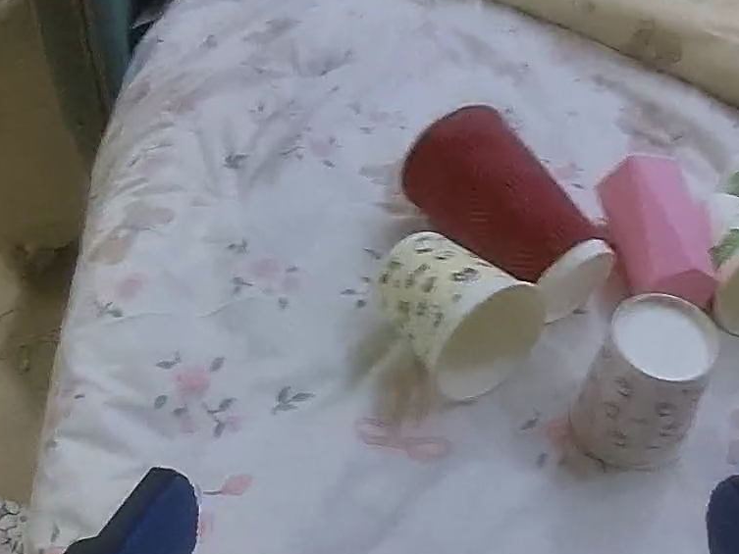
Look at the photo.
Operator: The pink box at (661, 238) is the destination. Which way should the red ribbed cup at (476, 180) be pushed: left or right?
(A) left
(B) right
Robot: B
Operator: Is the white cup at (465, 318) wider than a width of 0.09 m?
(A) Yes
(B) No
Robot: B
Operator: From the white cup at (465, 318), in which camera directions and by how much does the red ribbed cup at (476, 180) lie? Left/right, up/down, forward/back please.
(A) 0.009 m to the right, then 0.080 m down, then 0.080 m forward
(B) 0.009 m to the right, then 0.080 m up, then 0.080 m forward
Robot: B
